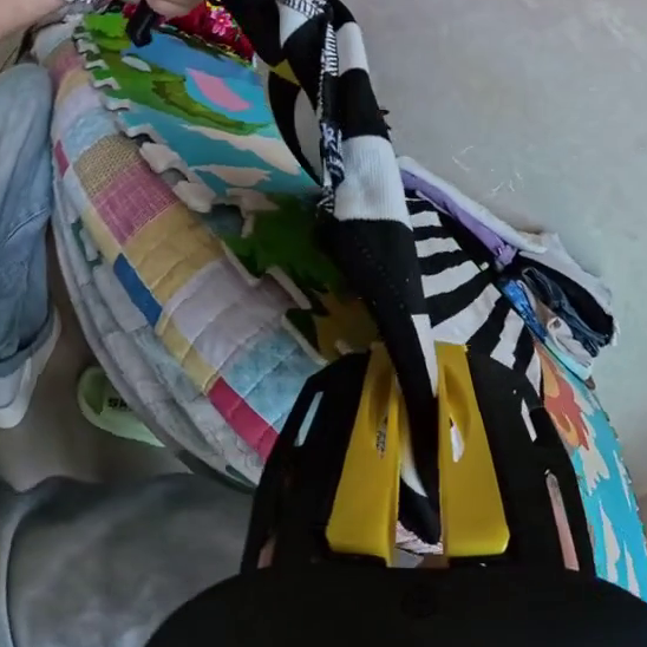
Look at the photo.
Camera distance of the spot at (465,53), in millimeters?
~837 millimeters.
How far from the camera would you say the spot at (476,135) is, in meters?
~0.920 meters.
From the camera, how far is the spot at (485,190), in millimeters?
~964 millimeters.
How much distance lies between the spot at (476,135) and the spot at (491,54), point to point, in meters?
~0.297 meters.
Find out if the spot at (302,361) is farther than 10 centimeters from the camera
Yes.
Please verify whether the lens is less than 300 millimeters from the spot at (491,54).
No.
